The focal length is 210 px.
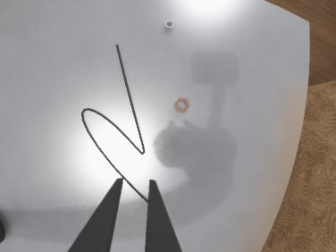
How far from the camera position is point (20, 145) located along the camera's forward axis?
0.28 meters

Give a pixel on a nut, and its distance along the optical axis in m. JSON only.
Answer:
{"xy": [186, 104], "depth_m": 0.286}

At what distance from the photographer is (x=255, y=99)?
0.30 m

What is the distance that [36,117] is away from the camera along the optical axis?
28.5 centimetres

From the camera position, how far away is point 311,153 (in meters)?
0.59

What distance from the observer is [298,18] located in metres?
0.30

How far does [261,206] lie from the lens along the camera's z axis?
30.7 cm

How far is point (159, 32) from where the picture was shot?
0.956 ft

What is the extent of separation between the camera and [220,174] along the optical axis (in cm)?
30.1

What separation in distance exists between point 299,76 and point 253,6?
0.474ft

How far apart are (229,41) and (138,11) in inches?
5.90

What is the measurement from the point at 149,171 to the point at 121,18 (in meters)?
0.24

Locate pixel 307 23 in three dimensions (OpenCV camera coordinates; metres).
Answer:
(0.275, -0.194, 0.305)

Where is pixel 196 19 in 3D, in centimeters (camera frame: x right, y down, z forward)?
(4.7, -16.7, 29.4)
